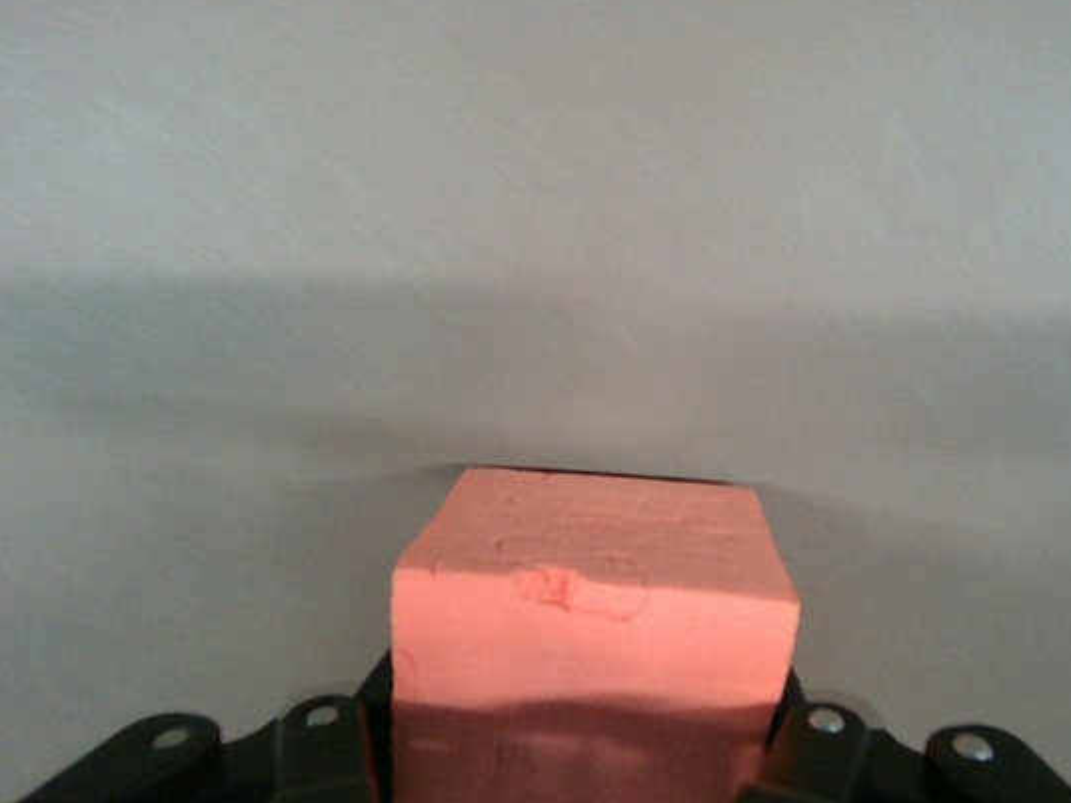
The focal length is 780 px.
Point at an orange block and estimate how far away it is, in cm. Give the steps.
Position in the image: (594, 628)
Opposite edges: (394, 661), (790, 661)
Span in pixels = 790 - 394 = 396 px
Actual span ≈ 6.0 cm
Depth = focal length * actual span / span in pixels = 780 * 6.0 / 396 = 11.8 cm
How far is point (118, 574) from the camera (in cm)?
17.5
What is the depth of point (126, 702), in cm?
18.0
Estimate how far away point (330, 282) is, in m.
0.165
